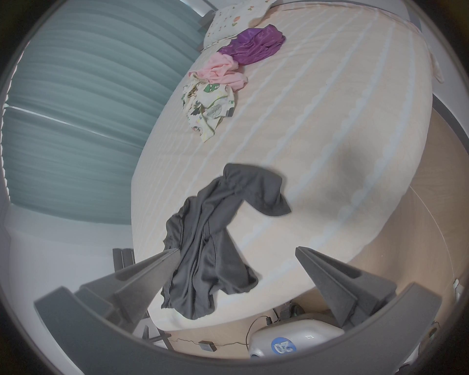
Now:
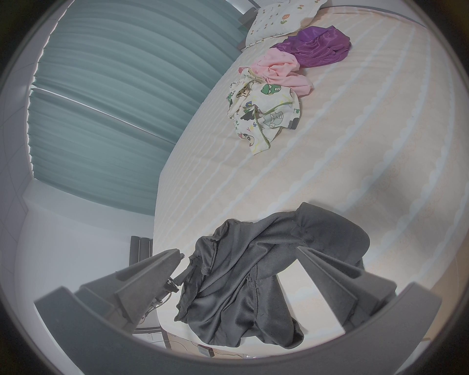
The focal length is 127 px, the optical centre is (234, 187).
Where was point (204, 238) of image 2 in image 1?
[171, 217]
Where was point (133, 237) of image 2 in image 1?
[114, 250]
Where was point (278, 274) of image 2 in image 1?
[227, 227]
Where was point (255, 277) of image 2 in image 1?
[208, 232]
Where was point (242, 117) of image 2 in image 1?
[191, 113]
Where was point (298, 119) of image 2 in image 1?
[234, 108]
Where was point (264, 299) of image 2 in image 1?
[218, 250]
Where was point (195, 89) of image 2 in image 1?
[159, 93]
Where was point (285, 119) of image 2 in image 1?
[223, 110]
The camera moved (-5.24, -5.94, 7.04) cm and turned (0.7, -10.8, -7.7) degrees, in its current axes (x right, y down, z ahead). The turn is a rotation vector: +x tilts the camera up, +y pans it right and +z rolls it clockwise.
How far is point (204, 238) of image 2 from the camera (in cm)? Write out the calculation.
Match in image 1: (171, 217)
Lens distortion: too large to triangulate
Depth ≈ 31.5 cm
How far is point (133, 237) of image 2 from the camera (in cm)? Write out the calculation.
Match in image 1: (114, 250)
Lens distortion: too large to triangulate
Depth ≈ 174.5 cm
